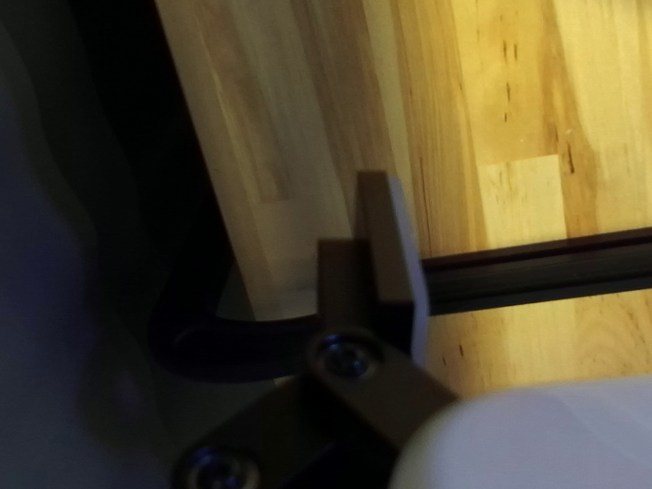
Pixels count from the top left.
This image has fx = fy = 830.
Input: Give me the direct distance from the point at <621, 253> to the point at <613, 266>. [meters]
Output: ~0.007 m
Input: What's the camera's distance to the point at <543, 153> in meters?
Output: ~0.359 m
Input: Estimate depth: the point at <613, 266>. [meters]
Output: ~0.366 m
Input: I'd like the distance from the camera to the point at <565, 379>. [meters]
Output: ~0.420 m
